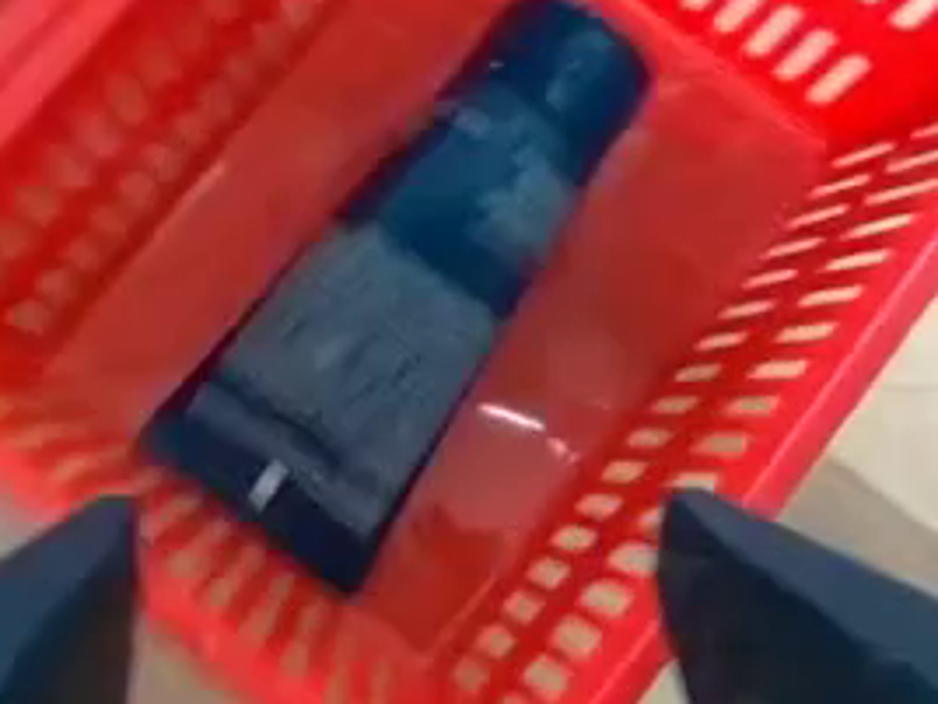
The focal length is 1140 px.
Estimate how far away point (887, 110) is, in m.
0.194
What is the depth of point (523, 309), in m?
0.206
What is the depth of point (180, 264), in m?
0.206
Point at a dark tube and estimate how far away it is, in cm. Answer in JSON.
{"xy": [407, 295], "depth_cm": 18.7}
